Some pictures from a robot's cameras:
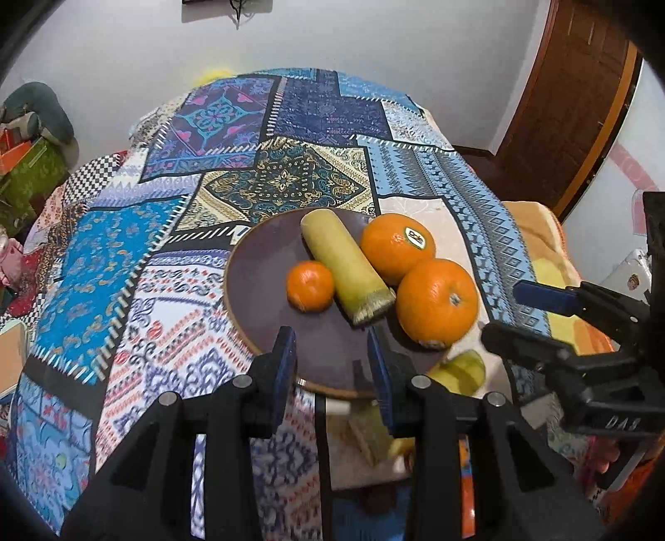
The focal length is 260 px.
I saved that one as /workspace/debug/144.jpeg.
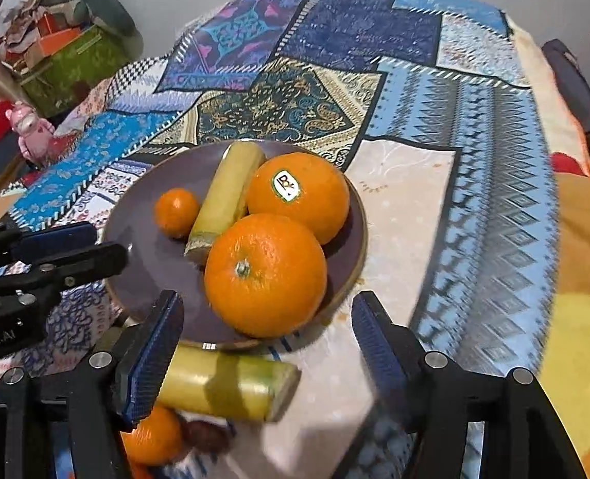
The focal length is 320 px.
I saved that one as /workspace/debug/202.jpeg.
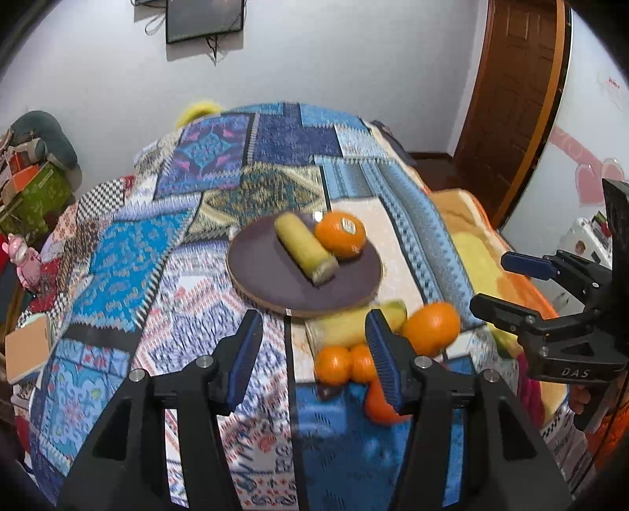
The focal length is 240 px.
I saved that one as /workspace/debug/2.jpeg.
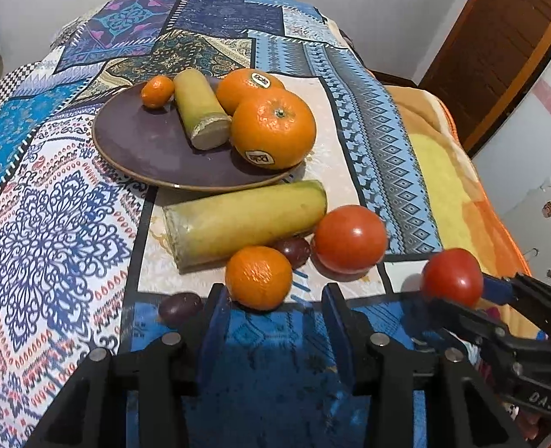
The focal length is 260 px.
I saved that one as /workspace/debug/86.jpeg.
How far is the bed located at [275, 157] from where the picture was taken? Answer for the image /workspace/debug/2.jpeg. approx. 469 mm
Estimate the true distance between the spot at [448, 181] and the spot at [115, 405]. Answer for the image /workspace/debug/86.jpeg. approx. 342 mm
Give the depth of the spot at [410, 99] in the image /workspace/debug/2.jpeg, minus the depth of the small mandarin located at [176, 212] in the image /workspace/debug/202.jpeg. 1238 mm
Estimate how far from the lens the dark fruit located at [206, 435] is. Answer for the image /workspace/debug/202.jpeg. approx. 141 mm
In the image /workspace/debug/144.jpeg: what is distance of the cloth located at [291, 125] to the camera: approx. 345 mm
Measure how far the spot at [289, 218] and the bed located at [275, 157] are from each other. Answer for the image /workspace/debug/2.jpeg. approx. 218 mm
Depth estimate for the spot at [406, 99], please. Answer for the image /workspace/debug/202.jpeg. approx. 293 mm
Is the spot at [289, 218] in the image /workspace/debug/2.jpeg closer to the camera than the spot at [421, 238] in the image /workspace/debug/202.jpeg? no
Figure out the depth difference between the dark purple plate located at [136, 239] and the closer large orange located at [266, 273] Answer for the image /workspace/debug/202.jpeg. approx. 75 mm
